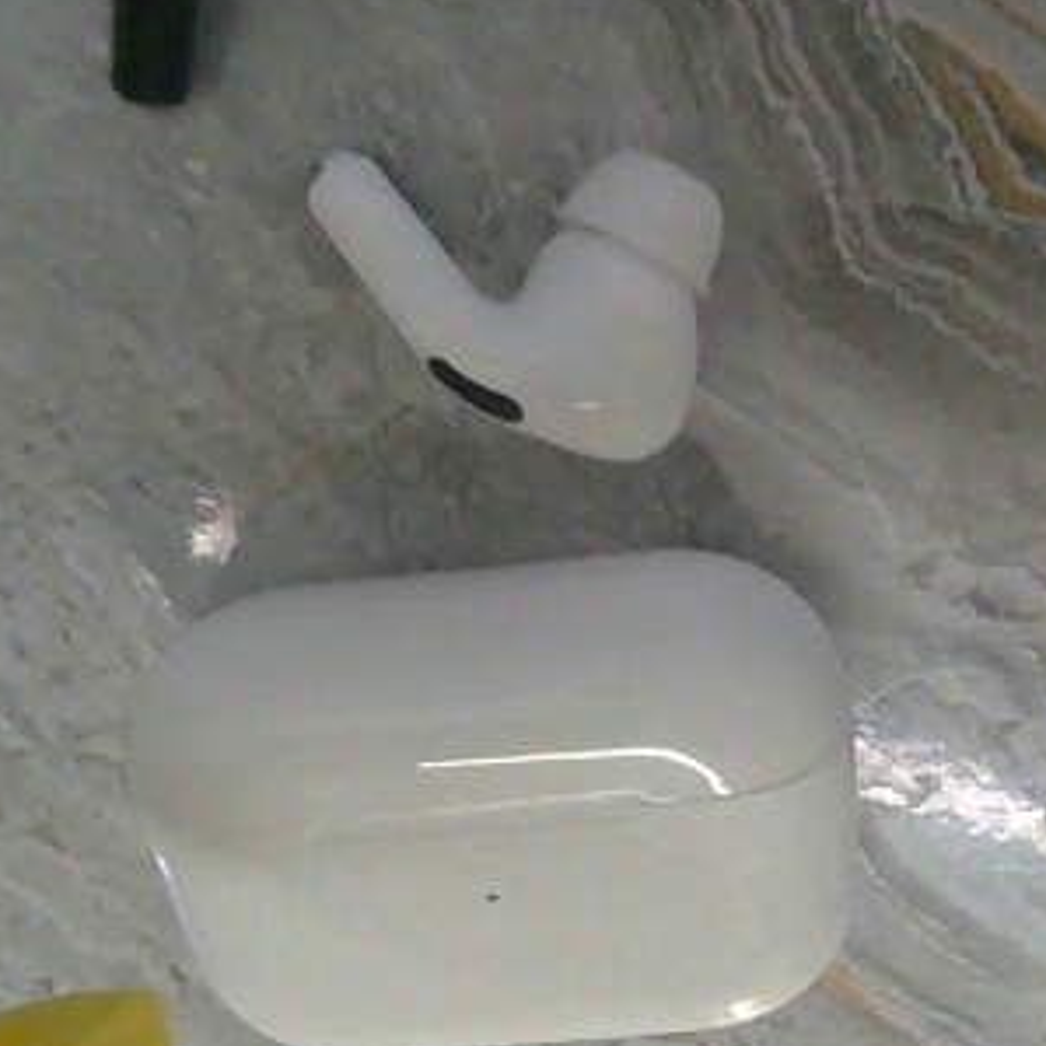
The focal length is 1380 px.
So the gripper opens to 1.1 in. Is the charging case seen at (x=536, y=802) too wide for it?

yes

Tell me whether the earbud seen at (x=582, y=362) needs to go down or up in the image to reach the charging case seen at (x=536, y=802).

down

